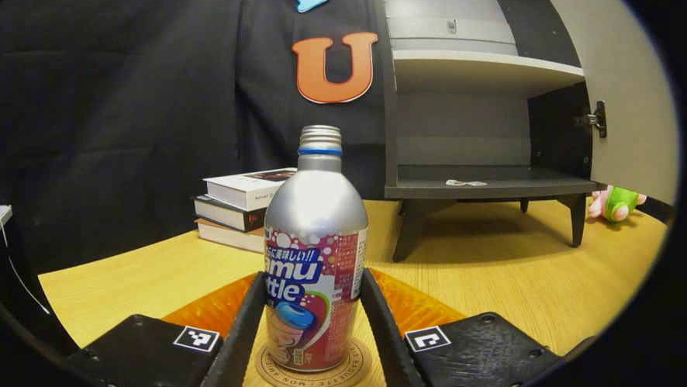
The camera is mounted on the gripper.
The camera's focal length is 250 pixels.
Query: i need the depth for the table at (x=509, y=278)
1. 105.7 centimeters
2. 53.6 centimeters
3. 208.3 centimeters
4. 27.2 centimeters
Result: 4
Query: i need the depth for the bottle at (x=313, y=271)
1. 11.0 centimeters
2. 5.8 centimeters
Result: 1
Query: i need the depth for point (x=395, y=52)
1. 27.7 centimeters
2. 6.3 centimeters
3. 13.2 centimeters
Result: 1
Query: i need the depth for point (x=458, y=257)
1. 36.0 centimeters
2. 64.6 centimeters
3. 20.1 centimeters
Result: 1
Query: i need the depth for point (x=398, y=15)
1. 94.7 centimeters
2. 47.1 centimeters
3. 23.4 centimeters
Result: 2
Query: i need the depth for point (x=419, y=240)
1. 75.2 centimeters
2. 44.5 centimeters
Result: 2
